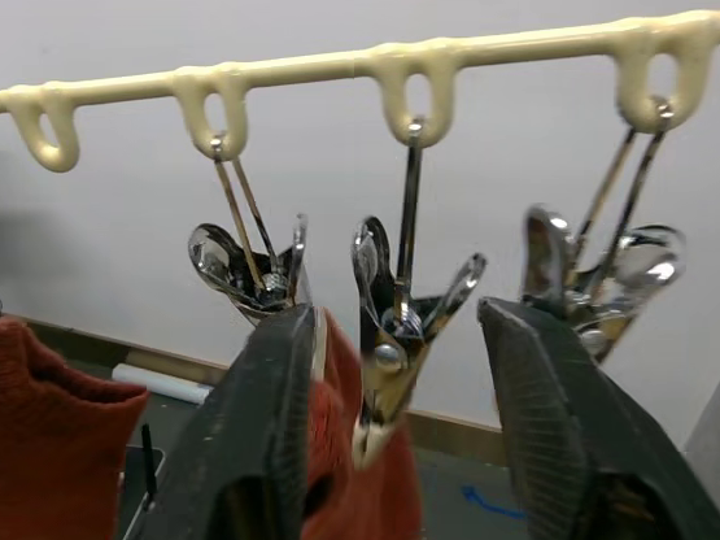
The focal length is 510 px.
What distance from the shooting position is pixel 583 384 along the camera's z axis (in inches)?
2.77

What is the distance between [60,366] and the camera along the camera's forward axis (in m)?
0.19

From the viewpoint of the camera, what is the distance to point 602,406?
0.221ft

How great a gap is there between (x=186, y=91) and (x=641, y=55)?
12.8 centimetres

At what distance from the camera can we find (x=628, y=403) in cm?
6.9

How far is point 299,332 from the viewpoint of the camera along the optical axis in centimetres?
8.5

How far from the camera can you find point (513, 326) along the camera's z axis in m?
0.09

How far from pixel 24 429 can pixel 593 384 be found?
195mm

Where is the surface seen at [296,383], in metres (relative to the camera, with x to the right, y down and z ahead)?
(-0.009, 0.017, 0.075)

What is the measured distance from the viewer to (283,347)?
8.0 cm

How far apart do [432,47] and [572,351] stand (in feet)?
0.31

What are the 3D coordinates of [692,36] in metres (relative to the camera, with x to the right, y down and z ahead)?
(0.083, -0.058, 0.125)

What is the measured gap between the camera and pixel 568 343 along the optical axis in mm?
78

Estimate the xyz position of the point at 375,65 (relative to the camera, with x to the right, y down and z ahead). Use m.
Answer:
(0.004, -0.057, 0.140)

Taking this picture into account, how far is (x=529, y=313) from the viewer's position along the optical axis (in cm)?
8.9
